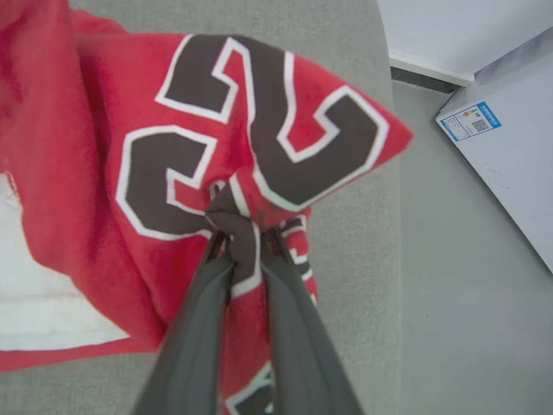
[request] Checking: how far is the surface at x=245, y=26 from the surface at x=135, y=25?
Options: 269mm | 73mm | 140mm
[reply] 73mm
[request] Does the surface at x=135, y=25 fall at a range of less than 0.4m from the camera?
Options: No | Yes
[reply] Yes
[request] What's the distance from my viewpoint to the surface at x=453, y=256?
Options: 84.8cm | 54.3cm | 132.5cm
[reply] 84.8cm
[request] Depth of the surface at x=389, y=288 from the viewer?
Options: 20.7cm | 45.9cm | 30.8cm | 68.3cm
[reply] 20.7cm
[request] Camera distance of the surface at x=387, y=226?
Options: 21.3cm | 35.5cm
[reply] 21.3cm
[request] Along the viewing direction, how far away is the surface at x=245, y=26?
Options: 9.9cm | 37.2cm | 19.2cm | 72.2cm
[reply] 19.2cm
